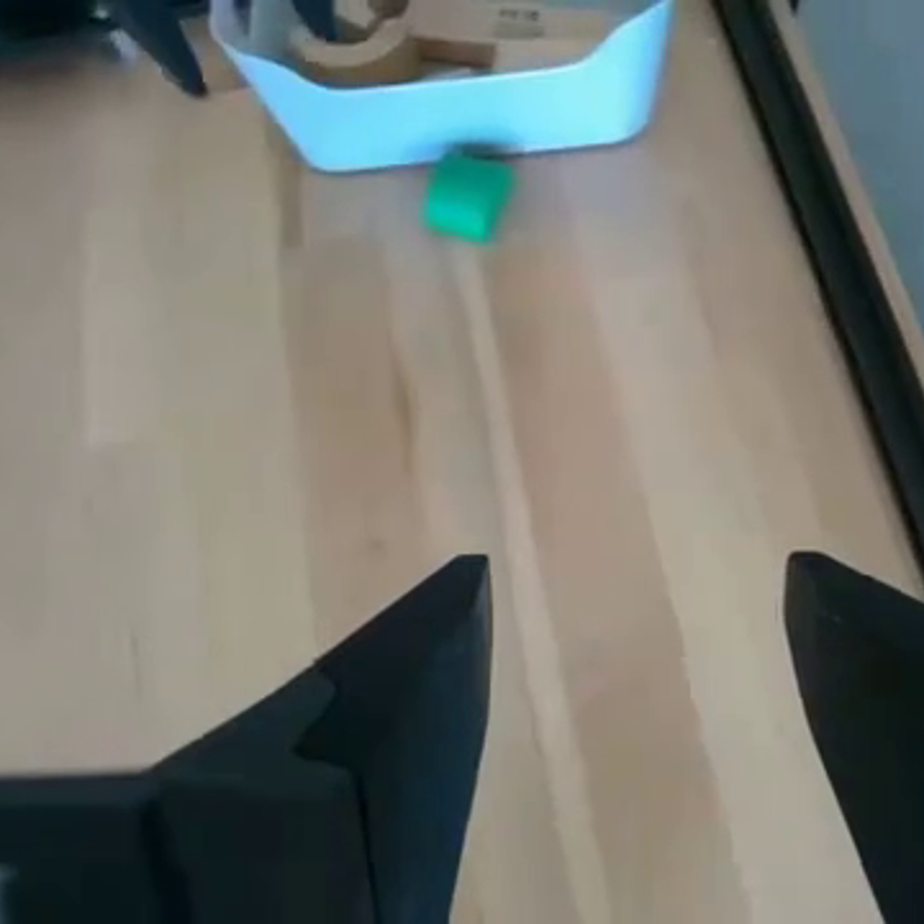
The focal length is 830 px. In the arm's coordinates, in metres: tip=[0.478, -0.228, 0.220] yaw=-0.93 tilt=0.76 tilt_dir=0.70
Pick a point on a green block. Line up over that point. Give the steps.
Green block: at (473, 180)
Spot straight below the gripper: (636, 736)
Offset right in the picture ≈ -0.069 m
Offset up in the picture ≈ 0.244 m
Picture right, in the arm's axes = (cos(yaw), sin(yaw)) = (cos(-0.93), sin(-0.93)) = (0.598, -0.802)
Picture up, in the arm's axes = (-sin(yaw), cos(yaw)) = (0.802, 0.598)
Move = offset right × picture right + offset up × picture up = -0.069 × (0.598, -0.802) + 0.244 × (0.802, 0.598) = (0.154, 0.201) m
Goal = tip + move = (0.478, -0.228) + (0.154, 0.201) = (0.632, -0.027) m
Distance to move = √(0.154² + 0.201²) = 0.253 m
Lined up before the move (within 0.02 m)? 0.253 ≥ 0.02, so no
